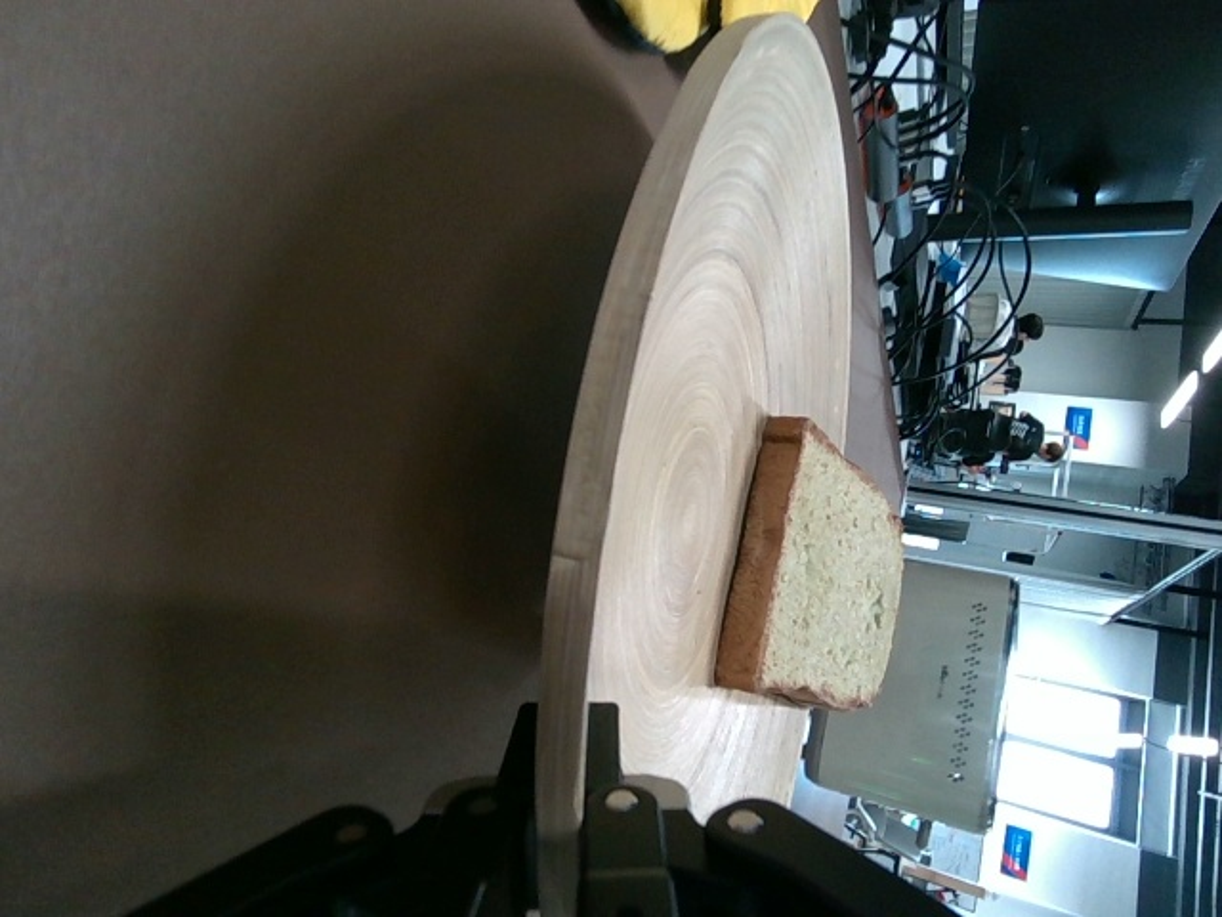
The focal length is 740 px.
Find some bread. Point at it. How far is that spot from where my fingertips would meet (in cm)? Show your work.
Where the fingertips would meet: at (570, 746), depth: about 16.4 cm
Bread: at (814, 566), depth: about 30.3 cm
Ahead = object depth - fingertip depth = 30.3 - 16.4 = 13.9 cm
Right of the fingertips: about 9.1 cm
Down from the fingertips: about -2.1 cm
Total distance = sqrt(ahead^2 + right^2 + down^2) = sqrt(13.9^2 + 9.1^2 + (-2.1)^2) = 16.7 cm
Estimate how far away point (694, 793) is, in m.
0.253
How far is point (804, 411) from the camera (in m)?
0.338
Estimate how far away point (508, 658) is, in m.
0.230
